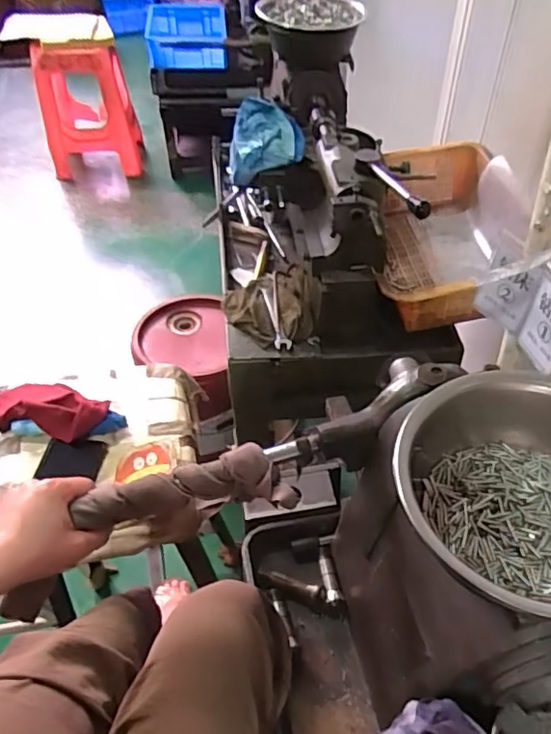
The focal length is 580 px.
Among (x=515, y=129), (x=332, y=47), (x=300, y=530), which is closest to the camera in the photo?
(x=300, y=530)

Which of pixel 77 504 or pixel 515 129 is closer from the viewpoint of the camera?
pixel 77 504

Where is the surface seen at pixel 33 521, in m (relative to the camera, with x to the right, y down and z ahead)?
(-0.182, 0.123, 0.447)

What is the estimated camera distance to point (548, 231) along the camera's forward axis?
57.4 centimetres

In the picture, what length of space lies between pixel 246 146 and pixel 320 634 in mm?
736

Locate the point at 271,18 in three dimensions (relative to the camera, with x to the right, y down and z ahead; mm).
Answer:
(6, -565, 1082)

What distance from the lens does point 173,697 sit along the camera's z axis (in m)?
0.425

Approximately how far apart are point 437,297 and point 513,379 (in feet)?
1.563

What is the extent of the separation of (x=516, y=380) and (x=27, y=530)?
0.383 metres

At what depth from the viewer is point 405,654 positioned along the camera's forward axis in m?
0.461

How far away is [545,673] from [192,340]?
125.2 centimetres

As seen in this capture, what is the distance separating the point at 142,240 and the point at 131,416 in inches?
75.40

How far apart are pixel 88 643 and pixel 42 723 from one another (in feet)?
0.353

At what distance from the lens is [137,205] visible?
2712 mm

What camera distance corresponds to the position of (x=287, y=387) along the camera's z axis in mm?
943

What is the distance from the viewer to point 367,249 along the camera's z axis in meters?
0.934

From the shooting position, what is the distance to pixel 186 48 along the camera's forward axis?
2.687 metres

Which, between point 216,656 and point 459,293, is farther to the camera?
point 459,293

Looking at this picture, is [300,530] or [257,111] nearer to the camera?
[300,530]

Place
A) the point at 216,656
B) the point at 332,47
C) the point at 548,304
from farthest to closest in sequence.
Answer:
the point at 332,47
the point at 548,304
the point at 216,656

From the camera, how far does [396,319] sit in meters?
0.984

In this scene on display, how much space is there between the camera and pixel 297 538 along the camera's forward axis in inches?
26.67

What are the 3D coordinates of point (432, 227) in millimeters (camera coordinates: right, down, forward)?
(320, -260, 1175)
